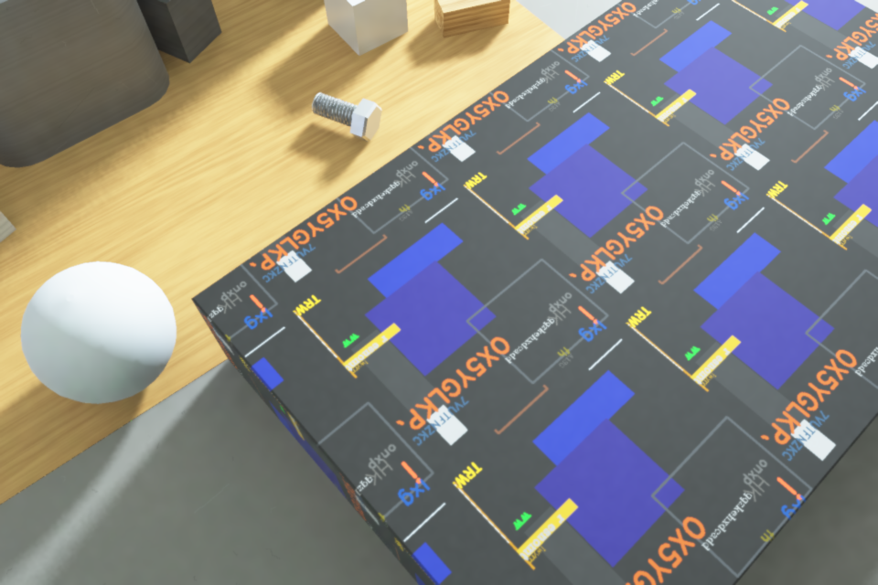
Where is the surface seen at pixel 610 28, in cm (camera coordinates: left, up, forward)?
(-8.1, 12.5, 34.8)

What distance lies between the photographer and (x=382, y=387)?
0.257 meters

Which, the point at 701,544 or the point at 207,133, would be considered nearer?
the point at 701,544

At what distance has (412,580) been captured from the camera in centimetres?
27.7

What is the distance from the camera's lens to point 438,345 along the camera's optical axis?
26.5cm

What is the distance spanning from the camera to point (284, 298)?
27.5 cm

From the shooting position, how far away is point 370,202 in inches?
11.71

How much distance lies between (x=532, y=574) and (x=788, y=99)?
0.235 meters

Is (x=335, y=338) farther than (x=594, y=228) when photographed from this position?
No

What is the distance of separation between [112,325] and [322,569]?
0.122 m

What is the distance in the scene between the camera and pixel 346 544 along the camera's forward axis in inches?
11.17

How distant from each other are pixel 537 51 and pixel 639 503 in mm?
275

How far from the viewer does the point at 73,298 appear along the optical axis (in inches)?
10.75

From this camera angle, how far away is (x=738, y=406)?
0.252 metres

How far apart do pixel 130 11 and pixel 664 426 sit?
1.025 ft

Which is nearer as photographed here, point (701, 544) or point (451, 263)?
point (701, 544)

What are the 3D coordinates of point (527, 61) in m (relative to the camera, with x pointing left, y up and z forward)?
(-0.050, 0.131, 0.414)

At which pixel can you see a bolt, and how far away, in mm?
[349, 114], 378 mm
